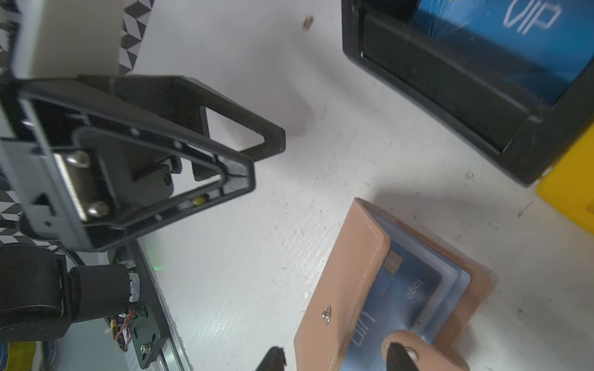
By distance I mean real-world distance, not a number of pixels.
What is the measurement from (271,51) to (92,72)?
14.0 cm

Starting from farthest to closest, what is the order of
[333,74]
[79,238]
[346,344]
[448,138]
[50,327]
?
[50,327] → [333,74] → [448,138] → [79,238] → [346,344]

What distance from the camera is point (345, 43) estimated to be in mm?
148

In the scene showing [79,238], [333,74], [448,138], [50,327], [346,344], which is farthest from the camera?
[50,327]

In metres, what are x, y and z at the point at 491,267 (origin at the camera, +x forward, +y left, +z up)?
(0.121, -0.098, -0.038)

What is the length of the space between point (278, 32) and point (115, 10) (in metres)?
0.129

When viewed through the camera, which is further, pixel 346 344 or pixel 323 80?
pixel 323 80

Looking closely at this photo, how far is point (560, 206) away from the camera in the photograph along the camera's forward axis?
0.084 meters

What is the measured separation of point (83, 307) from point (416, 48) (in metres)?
0.396

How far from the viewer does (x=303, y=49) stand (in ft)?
0.721

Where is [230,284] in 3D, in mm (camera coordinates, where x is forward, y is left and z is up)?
(234, 59, -85)

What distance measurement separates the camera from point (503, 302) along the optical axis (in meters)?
0.116

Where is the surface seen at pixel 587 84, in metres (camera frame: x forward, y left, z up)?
(0.071, -0.083, 0.027)

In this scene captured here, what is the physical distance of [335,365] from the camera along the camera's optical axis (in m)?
0.098

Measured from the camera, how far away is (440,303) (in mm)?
129

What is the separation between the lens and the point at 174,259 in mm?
297

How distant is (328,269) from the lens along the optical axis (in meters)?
0.136

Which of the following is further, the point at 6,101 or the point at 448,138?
the point at 448,138

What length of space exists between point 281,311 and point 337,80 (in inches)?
6.57

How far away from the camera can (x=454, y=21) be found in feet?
0.443

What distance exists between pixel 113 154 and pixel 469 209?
175 mm

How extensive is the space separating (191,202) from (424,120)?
13.4 centimetres
